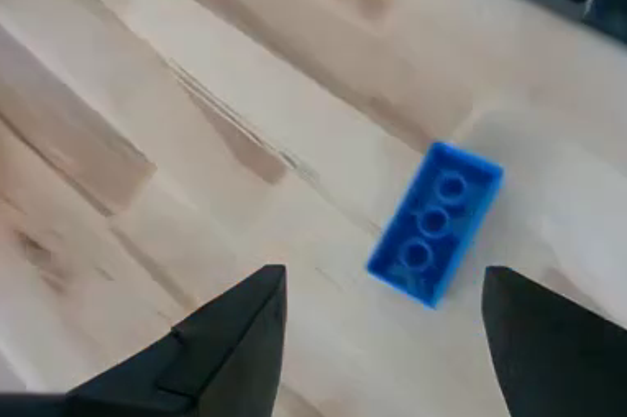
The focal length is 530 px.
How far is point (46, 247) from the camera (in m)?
0.300
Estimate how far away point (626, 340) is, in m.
0.074
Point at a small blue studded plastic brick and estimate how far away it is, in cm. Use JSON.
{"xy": [427, 238], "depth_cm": 22.5}
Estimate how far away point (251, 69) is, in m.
0.296
